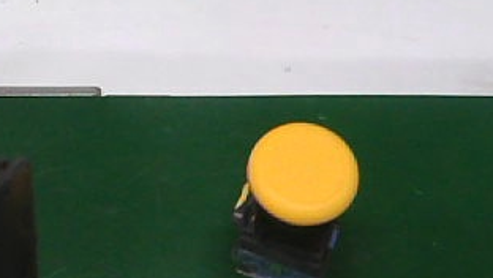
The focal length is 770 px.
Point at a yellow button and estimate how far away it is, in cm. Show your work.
Location: (304, 168)
Edge pixels: (247, 174), (357, 174)
Size in the image = 357 - 247 = 110 px
Real size: about 3.9 cm
Depth = focal length * real size / size in the image = 770 * 3.9 / 110 = 27.3 cm
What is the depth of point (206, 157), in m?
0.346
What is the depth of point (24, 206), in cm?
10.0
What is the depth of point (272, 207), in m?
0.265
